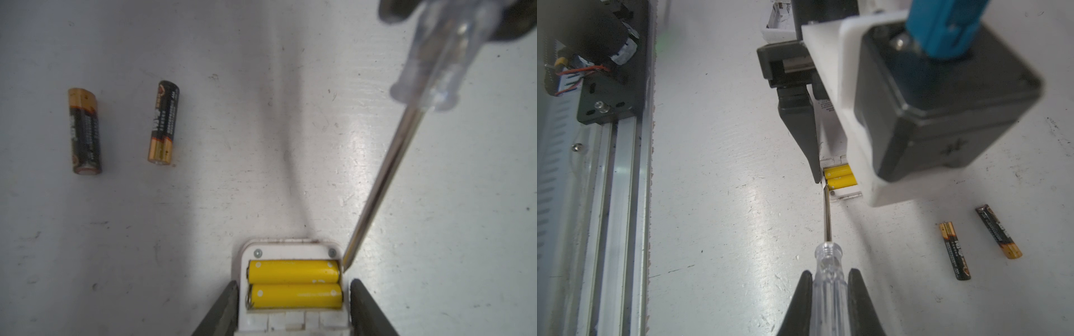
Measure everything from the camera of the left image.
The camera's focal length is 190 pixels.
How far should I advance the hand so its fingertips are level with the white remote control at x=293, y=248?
7 mm

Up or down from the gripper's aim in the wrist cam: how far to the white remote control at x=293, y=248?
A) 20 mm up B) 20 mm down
A)

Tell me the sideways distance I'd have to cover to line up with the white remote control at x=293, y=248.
3 mm right

